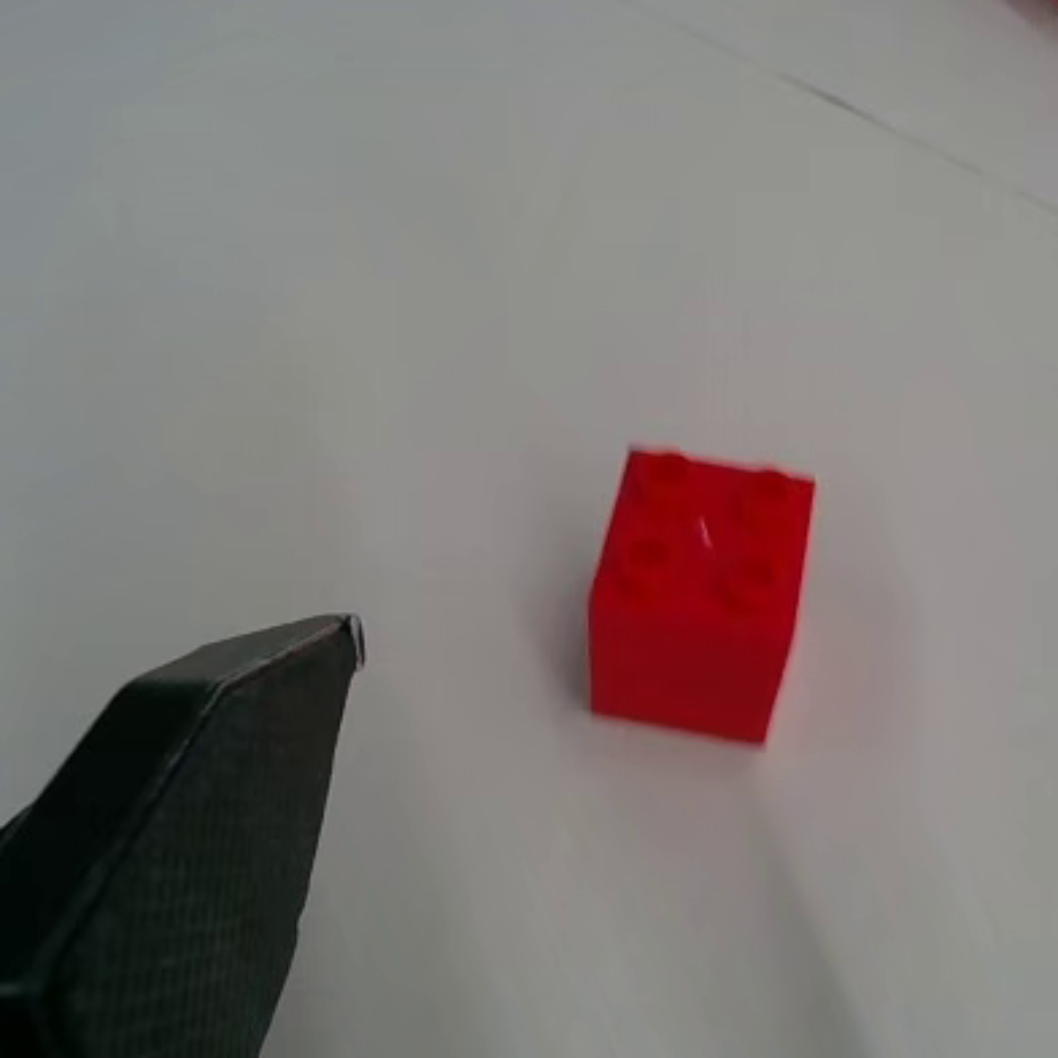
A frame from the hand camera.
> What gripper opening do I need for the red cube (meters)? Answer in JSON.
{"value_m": 0.030}
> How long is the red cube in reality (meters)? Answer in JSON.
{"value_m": 0.044}
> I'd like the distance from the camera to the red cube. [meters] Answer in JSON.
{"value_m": 0.159}
